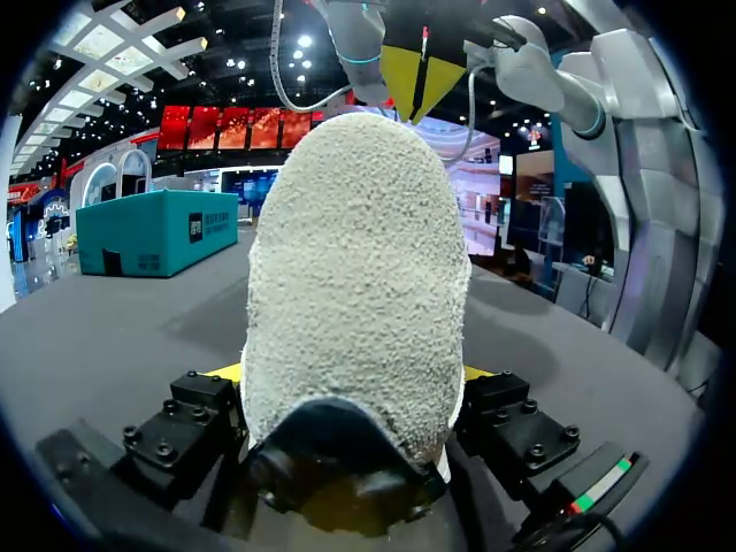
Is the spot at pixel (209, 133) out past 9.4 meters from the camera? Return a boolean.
False
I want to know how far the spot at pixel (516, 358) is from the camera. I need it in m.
0.17 meters.
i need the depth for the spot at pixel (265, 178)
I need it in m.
5.04 meters or so.
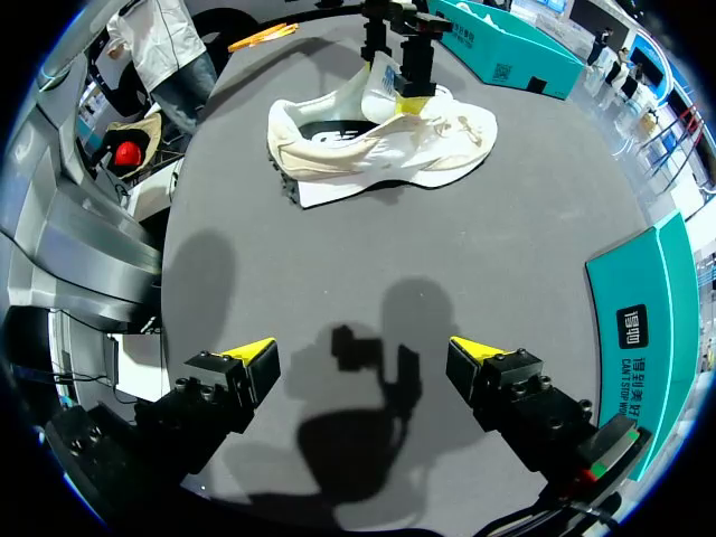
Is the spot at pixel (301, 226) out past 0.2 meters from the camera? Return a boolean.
True
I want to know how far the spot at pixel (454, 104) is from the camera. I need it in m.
0.21 meters.
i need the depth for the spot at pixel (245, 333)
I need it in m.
0.23 meters or so.
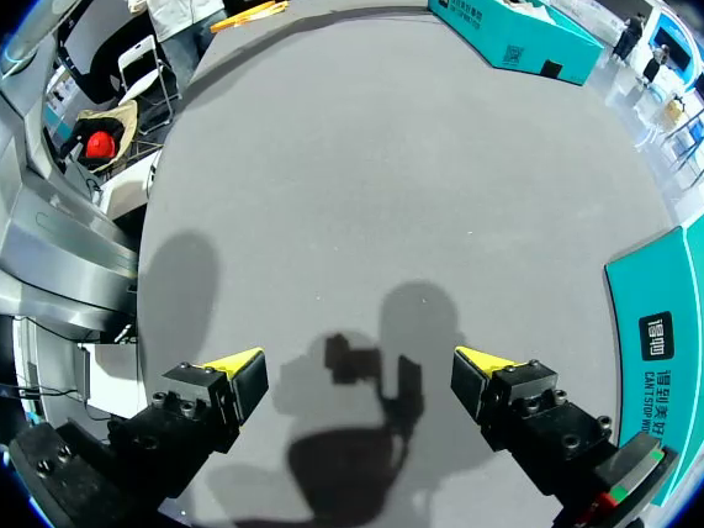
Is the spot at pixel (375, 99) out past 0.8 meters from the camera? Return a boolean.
False
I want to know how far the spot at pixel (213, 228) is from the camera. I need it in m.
0.28 meters.
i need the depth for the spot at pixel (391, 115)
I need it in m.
0.31 meters or so.
